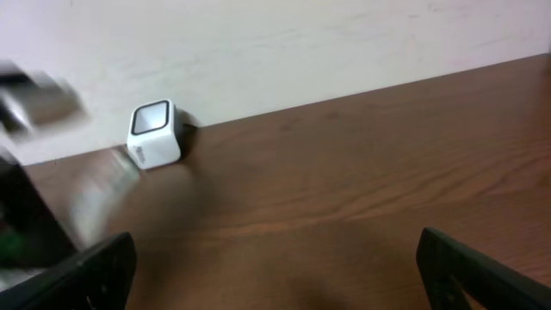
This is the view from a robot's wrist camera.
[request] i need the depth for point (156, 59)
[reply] 0.538 meters
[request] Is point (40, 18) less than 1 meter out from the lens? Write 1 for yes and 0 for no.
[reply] 1
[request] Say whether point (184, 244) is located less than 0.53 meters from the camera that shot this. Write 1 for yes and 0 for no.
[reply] 1
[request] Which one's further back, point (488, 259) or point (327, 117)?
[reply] point (327, 117)
